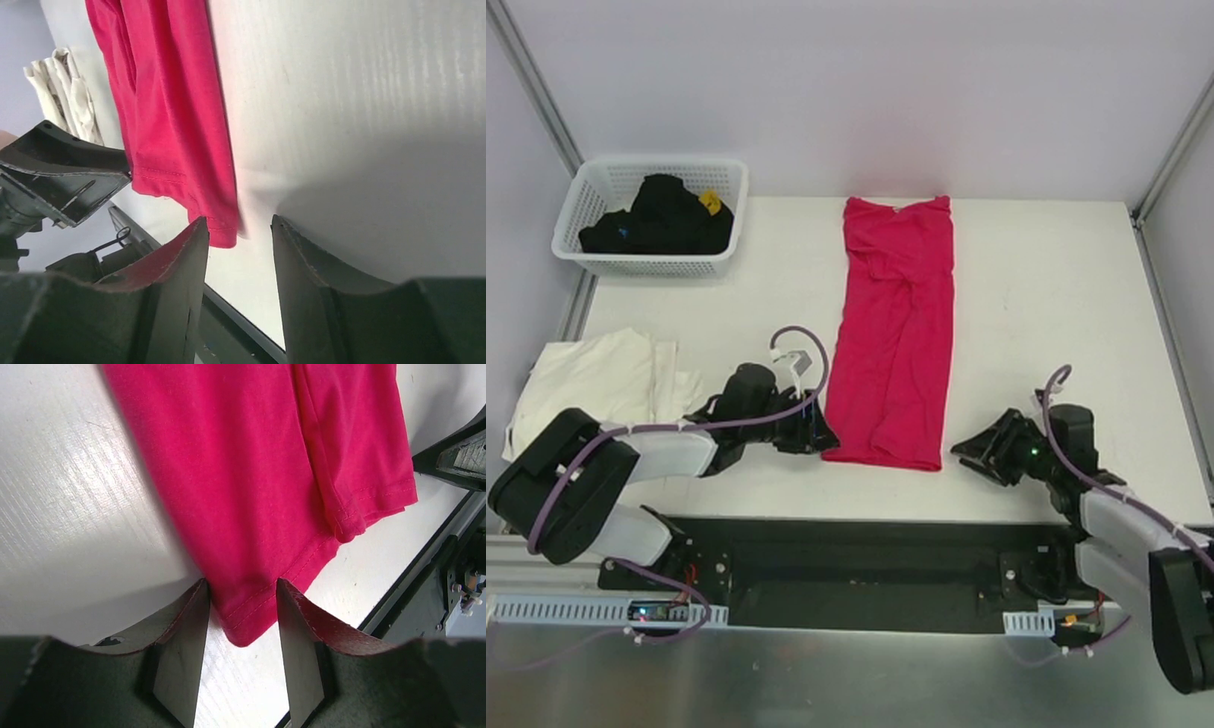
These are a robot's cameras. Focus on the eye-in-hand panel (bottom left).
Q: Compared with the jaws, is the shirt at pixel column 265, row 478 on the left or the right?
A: right
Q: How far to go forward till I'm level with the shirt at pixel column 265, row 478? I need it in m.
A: 0.040
